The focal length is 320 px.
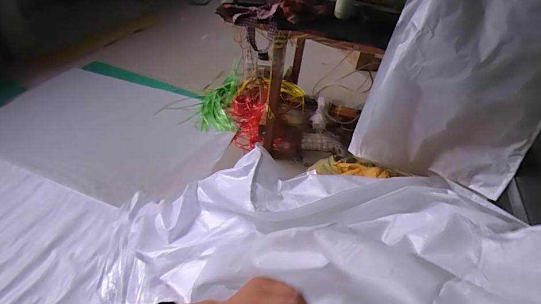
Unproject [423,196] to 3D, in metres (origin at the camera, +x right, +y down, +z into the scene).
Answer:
(0.360, 0.105, 0.753)

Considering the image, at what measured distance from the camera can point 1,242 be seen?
51.42 inches

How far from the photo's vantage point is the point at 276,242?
0.457 metres

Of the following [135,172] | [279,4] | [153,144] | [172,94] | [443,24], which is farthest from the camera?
[172,94]

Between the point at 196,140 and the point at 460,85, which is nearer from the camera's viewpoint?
the point at 460,85

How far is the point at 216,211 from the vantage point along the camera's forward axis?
1165mm

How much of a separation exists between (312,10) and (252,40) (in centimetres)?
26.6

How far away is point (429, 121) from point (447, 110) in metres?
0.064

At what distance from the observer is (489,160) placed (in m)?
1.127

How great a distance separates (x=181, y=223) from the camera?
1167mm

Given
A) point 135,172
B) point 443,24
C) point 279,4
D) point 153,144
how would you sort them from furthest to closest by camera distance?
point 153,144 > point 135,172 > point 279,4 > point 443,24

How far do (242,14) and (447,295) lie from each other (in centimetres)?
114.8

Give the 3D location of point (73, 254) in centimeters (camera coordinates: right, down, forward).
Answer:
(-78.8, 41.1, 128.1)

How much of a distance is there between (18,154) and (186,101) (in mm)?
964

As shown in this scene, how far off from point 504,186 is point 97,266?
4.996ft

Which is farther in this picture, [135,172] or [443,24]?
[135,172]

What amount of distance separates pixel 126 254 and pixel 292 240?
104.6cm

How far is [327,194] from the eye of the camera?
2.501ft

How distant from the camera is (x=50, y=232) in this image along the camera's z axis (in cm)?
133.4

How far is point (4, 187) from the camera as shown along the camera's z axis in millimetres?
1432

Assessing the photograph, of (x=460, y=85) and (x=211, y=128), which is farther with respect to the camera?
(x=211, y=128)

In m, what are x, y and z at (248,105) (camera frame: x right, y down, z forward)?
(-0.128, -0.275, 1.902)

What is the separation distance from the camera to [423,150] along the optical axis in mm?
1184
